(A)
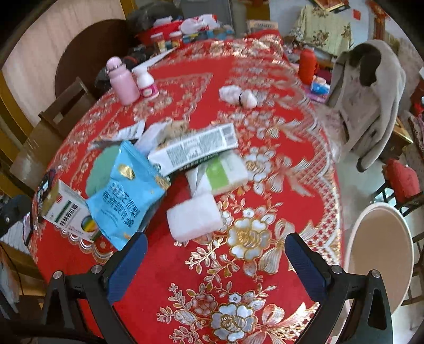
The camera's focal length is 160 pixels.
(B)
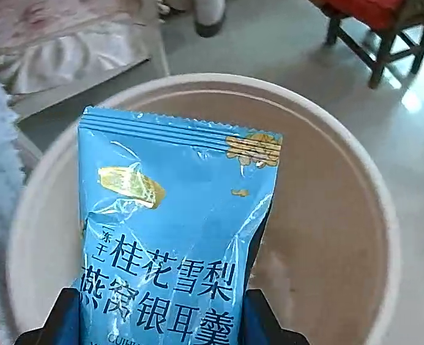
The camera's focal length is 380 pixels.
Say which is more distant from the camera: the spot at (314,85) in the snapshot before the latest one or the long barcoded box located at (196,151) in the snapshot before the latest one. The spot at (314,85) in the snapshot before the latest one
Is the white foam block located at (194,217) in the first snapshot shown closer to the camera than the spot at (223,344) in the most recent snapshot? Nope
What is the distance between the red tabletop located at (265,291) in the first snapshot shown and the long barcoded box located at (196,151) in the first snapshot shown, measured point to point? 0.186 meters
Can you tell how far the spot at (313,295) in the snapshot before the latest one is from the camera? 0.062 meters
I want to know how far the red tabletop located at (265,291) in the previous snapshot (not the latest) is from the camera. 0.146 meters
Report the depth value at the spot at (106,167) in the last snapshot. 0.124 meters
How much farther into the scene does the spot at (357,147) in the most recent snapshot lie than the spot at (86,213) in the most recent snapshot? 0.142 meters
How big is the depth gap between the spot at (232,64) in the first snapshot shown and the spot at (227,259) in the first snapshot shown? 0.294 meters
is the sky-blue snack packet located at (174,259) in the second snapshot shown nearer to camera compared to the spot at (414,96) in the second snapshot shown Yep
